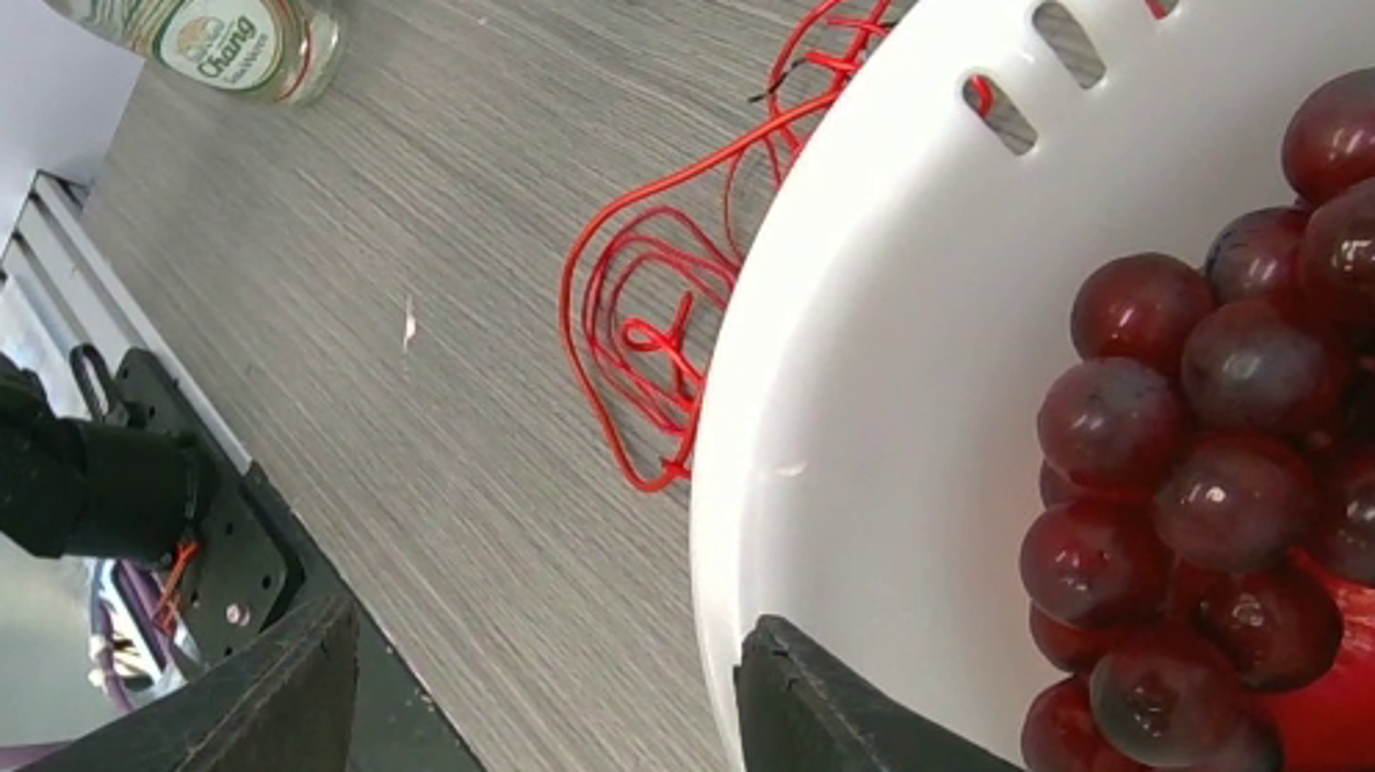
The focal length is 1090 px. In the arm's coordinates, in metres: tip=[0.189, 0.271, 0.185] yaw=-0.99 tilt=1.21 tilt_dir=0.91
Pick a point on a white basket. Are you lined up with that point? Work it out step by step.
White basket: at (894, 341)
Where the gripper would land, going straight down: (987, 679)
Error right in the image ≈ 0.038 m (as if seen from straight overhead; perspective puts the point's pixel left of the landing spot)
Error up in the image ≈ 0.042 m
Image right, in the arm's axes = (cos(yaw), sin(yaw)) = (cos(-0.99), sin(-0.99)) = (0.549, -0.836)
Image up, in the arm's axes = (-sin(yaw), cos(yaw)) = (0.836, 0.549)
Move = error right × image right + error up × image up = 0.038 × (0.549, -0.836) + 0.042 × (0.836, 0.549) = (0.056, -0.009) m
New position = tip + move = (0.189, 0.271) + (0.056, -0.009) = (0.245, 0.262) m
Length of the move = √(0.056² + (-0.009)²) = 0.057 m
Lined up (within 0.02 m)? 0.057 ≥ 0.02, so no
